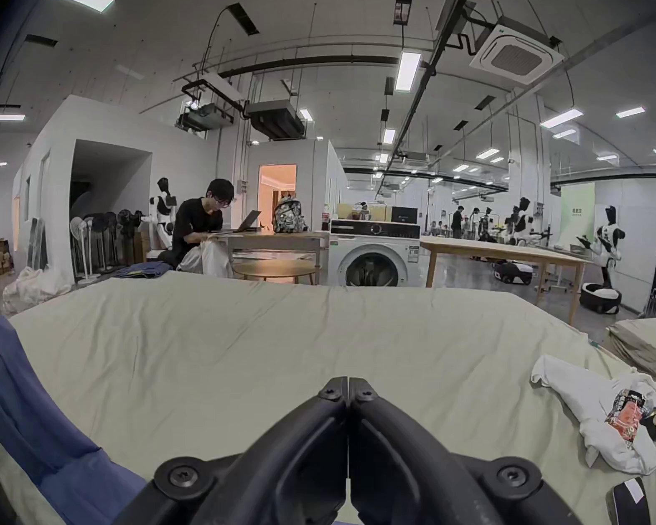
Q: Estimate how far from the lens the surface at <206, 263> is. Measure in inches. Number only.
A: 65.8
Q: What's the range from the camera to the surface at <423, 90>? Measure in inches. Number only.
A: 149.8
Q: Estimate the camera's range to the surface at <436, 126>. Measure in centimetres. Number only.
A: 734.3
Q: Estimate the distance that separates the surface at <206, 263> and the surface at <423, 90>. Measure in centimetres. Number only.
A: 500.4
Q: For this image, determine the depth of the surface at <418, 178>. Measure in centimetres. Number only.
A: 753.7
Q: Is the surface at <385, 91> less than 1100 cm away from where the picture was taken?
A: Yes
